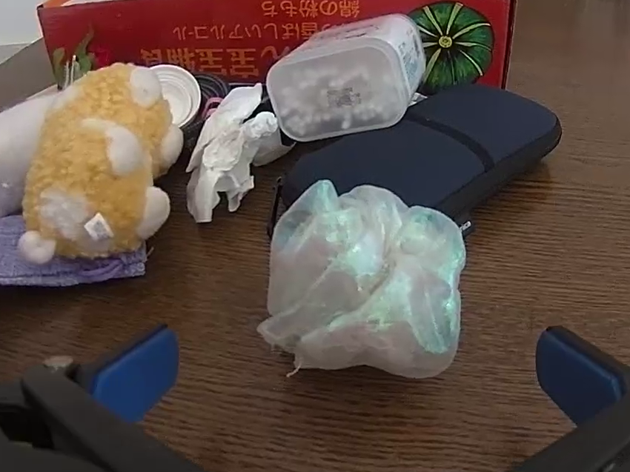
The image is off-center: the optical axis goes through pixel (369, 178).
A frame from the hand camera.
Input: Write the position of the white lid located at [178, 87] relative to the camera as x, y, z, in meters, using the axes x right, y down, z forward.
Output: (-0.103, -0.064, 0.298)
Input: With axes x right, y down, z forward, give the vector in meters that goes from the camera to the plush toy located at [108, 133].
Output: (-0.098, -0.026, 0.199)
